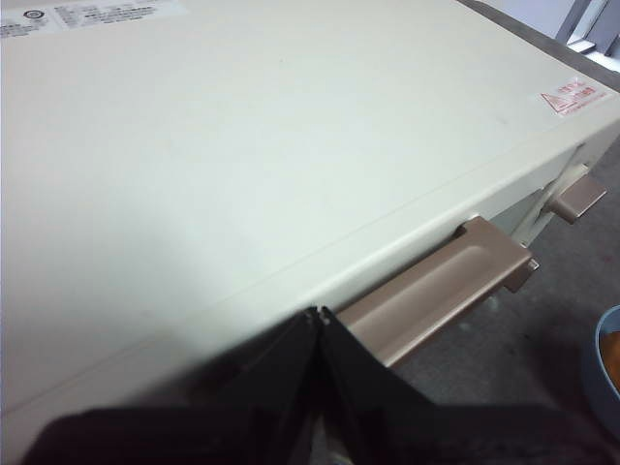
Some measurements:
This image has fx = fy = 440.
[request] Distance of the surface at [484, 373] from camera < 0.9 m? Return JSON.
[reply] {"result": true}
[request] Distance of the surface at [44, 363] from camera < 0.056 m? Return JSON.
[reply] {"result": false}
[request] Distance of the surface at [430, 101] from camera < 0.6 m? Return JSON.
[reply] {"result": true}
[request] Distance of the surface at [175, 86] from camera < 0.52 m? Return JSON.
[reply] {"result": true}
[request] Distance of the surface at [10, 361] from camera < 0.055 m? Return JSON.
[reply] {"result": false}
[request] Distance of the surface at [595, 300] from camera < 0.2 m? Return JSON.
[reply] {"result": false}
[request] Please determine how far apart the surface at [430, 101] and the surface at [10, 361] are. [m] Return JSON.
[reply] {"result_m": 0.215}
